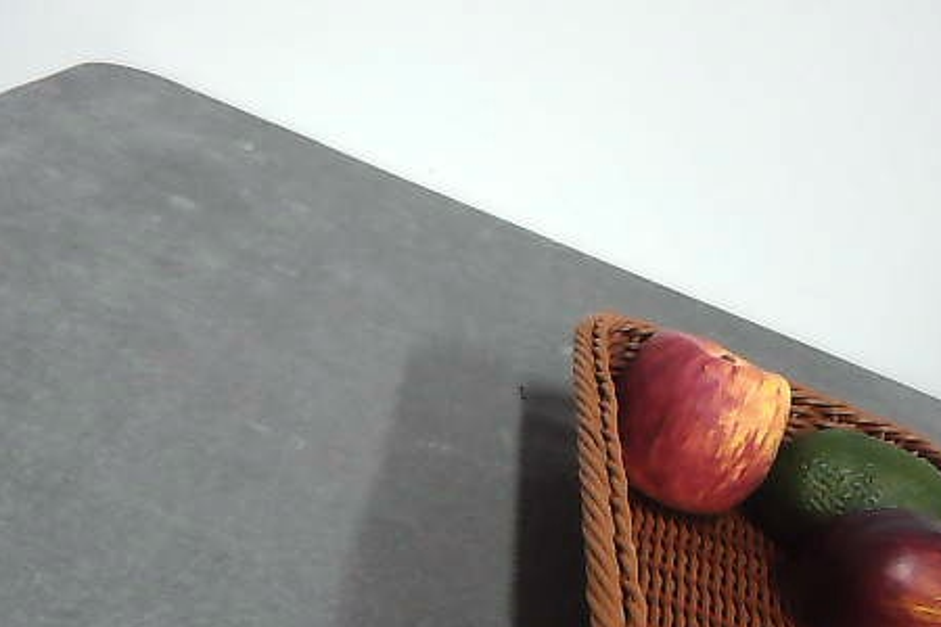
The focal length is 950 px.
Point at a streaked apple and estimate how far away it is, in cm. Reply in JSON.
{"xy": [701, 416], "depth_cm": 37.7}
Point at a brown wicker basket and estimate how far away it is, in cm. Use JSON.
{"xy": [689, 615], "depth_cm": 35.7}
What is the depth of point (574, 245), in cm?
72.5
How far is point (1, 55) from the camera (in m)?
0.710
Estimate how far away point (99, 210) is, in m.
0.489
